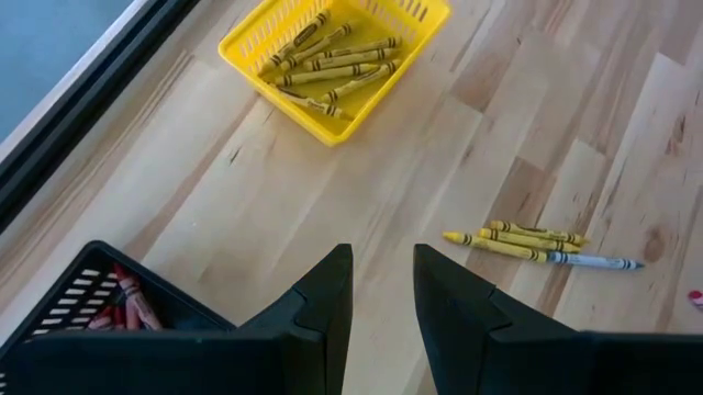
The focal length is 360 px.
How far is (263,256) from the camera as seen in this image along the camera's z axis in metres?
0.28

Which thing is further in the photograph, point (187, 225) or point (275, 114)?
point (275, 114)

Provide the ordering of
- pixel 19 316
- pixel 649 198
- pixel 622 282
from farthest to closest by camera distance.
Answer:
1. pixel 649 198
2. pixel 622 282
3. pixel 19 316

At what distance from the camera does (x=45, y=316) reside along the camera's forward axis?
0.21m

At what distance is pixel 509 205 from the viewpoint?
12.41 inches

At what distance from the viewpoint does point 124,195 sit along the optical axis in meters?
0.28

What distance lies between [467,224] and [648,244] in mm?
176

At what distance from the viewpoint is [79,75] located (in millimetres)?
280

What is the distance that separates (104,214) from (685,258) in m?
0.50

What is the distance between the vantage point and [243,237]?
28.1cm

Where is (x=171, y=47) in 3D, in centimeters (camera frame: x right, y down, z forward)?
(-15.7, -13.2, 30.5)

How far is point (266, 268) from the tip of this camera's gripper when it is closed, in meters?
0.19

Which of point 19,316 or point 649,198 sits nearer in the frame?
point 19,316

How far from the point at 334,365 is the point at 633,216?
1.220ft

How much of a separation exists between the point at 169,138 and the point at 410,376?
0.27 metres

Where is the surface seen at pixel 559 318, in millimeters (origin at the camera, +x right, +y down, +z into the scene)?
(175, 101, 300)

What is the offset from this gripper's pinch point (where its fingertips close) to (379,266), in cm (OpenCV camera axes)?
(1.1, 3.4, 18.0)

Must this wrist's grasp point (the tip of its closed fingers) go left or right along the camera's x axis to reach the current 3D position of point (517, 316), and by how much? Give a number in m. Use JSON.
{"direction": "right", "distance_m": 0.019}

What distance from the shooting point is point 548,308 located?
30.0cm

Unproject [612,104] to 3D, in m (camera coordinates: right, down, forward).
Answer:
(0.258, -0.096, 0.352)

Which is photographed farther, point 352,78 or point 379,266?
point 352,78

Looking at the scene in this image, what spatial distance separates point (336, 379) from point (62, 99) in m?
0.31

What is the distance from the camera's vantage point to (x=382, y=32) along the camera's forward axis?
1.080ft

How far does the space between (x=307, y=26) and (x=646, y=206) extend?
35.6 centimetres

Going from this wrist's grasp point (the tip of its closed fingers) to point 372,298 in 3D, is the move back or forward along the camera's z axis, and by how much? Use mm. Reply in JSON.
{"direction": "forward", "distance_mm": 174}

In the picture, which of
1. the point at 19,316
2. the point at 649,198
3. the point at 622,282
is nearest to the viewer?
the point at 19,316

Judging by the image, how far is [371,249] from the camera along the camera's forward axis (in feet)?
0.96
